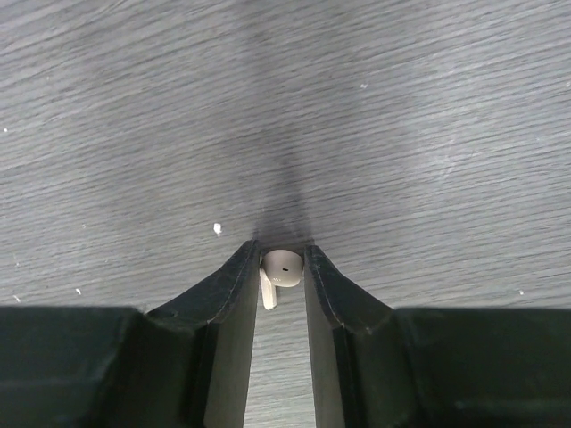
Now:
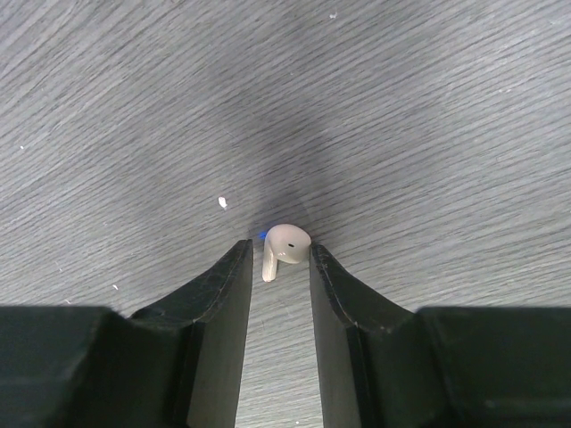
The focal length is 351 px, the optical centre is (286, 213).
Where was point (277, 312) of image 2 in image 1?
hidden
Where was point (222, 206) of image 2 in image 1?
[216, 232]
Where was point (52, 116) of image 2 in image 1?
[51, 107]
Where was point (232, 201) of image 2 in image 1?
[227, 229]
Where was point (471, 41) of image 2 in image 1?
[474, 137]
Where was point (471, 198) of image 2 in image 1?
[445, 266]
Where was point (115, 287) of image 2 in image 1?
[78, 291]
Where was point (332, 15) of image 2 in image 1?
[363, 85]
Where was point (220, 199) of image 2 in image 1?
[216, 225]
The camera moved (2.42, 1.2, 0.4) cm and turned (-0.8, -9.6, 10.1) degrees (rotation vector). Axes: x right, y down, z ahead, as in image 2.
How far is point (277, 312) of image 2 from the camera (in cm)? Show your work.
Match in image 1: hidden, so can't triangulate
Estimated depth ≈ 16.7 cm
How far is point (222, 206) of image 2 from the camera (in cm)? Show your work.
Match in image 1: (216, 232)
Lens distortion: small
With the camera's turn undone = (216, 232) rotated by (0.8, 9.6, -10.1) degrees = (279, 233)
Disparity in x = 279 - 222 = 57 px
Pixels from centre = 279 - 286 = -7 px
Depth = (focal length · move right - pixels from centre · move ahead) / disparity = (351 · 2.42 - (-7) · 0.4) / 57 = (849.42 - (-2.8)) / 57 = 852.22 / 57 = 15.0 cm
